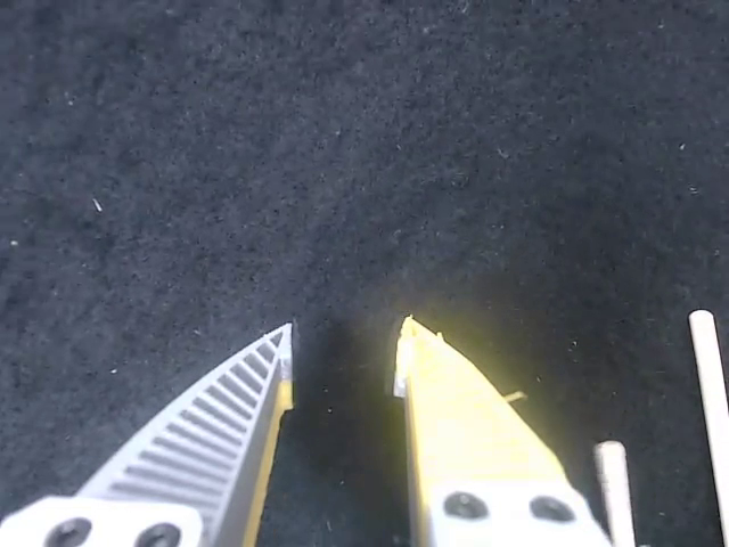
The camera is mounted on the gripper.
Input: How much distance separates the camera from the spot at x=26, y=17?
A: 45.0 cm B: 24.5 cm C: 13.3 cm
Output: C: 13.3 cm
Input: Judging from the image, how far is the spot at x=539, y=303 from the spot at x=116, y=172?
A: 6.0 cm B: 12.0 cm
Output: B: 12.0 cm
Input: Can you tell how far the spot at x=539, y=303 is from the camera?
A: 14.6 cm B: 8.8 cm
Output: A: 14.6 cm
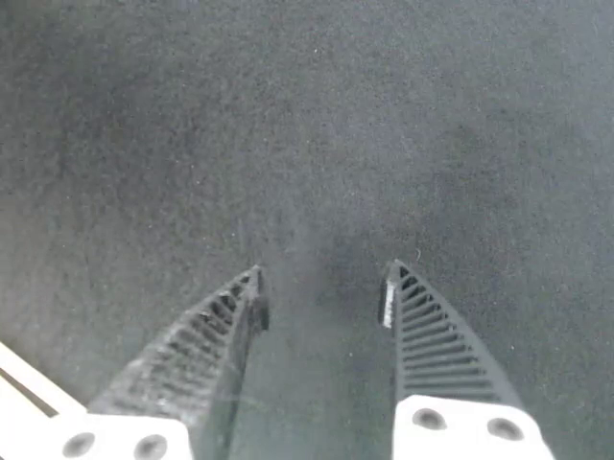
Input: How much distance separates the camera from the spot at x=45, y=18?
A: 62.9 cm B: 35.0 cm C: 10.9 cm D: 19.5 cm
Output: D: 19.5 cm
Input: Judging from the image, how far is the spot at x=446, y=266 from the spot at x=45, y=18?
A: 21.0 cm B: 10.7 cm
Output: A: 21.0 cm
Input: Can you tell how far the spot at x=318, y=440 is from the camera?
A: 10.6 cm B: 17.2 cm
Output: B: 17.2 cm
